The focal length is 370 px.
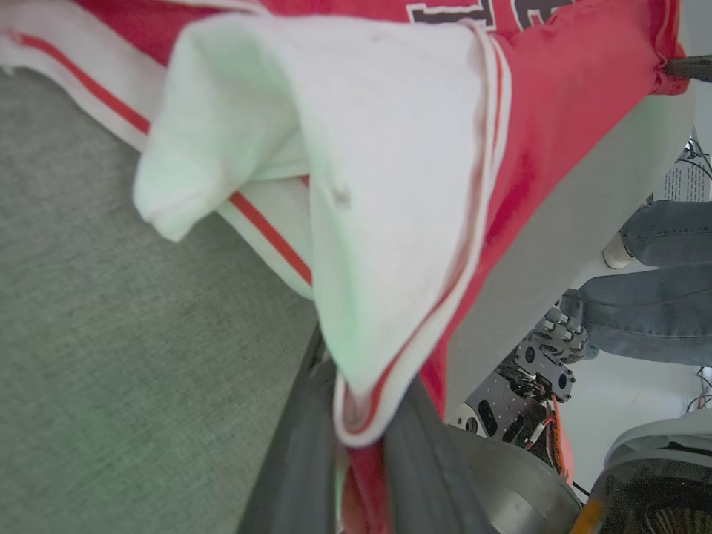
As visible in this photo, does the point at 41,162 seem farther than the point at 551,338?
No

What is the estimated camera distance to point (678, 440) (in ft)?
0.986

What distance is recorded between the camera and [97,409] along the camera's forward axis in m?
0.102

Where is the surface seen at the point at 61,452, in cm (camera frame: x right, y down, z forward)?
(-8.0, 5.0, 9.9)

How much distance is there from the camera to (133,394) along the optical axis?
10.6cm

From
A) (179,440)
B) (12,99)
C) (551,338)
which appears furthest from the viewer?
(551,338)

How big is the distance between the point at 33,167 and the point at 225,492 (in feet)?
0.375

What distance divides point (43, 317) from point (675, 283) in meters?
0.812

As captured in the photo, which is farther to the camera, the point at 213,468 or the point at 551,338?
the point at 551,338

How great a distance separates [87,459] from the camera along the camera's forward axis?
0.336ft

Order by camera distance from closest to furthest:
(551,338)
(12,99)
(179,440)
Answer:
(12,99)
(179,440)
(551,338)

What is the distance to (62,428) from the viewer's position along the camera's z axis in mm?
98

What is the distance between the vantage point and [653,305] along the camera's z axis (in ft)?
2.038

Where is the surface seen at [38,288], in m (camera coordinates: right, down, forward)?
(-0.082, 0.006, 0.093)

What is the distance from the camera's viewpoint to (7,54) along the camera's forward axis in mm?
88

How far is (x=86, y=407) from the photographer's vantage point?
0.101 m

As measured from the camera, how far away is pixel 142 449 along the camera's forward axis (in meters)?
0.109

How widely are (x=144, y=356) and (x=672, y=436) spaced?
1.319 ft

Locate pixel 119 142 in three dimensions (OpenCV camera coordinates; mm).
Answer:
(-66, -35, 101)

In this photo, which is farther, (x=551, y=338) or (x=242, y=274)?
(x=551, y=338)

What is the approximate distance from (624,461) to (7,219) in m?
0.437
